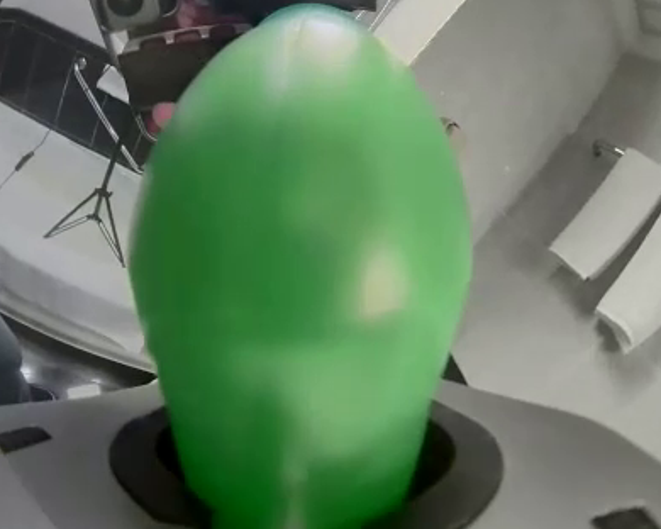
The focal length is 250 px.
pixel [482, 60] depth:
16.3 in.
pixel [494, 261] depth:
29.0 in.
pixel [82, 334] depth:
33.4 in.
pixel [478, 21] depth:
14.0 in.
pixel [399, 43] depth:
18.5 in.
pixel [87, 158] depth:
35.0 in.
